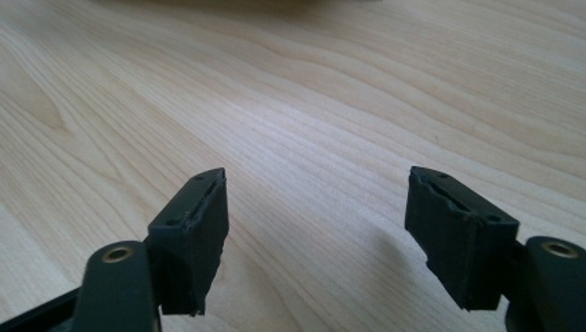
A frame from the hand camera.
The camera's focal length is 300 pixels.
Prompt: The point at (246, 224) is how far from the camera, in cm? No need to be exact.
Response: 12

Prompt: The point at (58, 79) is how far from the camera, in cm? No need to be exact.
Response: 17

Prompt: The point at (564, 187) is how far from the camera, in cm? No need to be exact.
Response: 12

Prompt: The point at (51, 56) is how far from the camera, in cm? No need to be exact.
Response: 18

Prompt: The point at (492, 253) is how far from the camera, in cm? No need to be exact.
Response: 6

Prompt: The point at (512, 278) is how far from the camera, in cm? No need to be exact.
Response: 6

